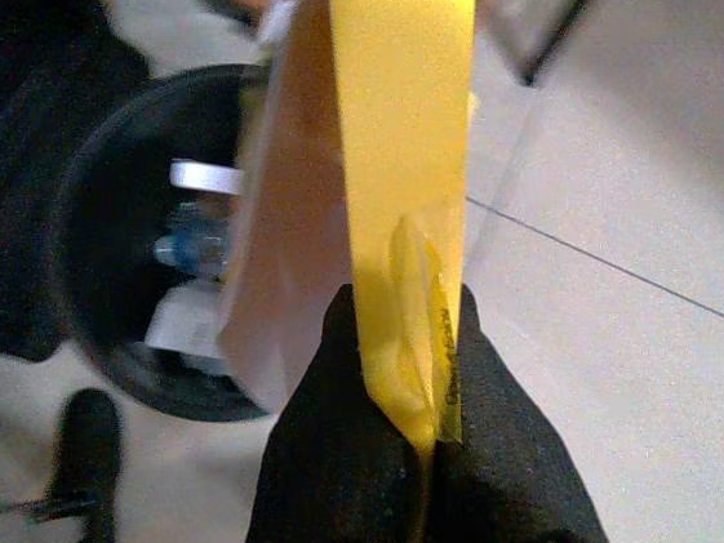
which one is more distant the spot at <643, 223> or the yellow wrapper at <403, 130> The spot at <643, 223> is further away.
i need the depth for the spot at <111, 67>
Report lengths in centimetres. 41.9 centimetres from the camera.
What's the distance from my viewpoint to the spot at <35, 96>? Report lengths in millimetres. Depth: 362 millimetres.
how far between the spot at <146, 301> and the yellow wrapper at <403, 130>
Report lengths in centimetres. Somewhere around 42.7 centimetres.
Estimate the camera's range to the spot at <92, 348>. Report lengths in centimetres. 32.5 centimetres, roughly.
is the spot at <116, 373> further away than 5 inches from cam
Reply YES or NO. YES
